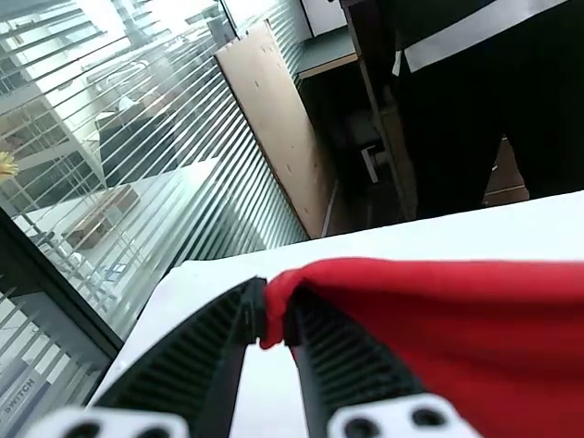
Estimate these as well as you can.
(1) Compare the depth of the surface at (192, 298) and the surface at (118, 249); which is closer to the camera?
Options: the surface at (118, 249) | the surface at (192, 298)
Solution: the surface at (192, 298)
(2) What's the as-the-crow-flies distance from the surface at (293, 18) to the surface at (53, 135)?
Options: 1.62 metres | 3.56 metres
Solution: 1.62 metres
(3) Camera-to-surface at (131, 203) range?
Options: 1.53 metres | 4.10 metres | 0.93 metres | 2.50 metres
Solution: 0.93 metres
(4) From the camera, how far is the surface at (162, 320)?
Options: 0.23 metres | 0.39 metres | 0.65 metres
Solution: 0.65 metres
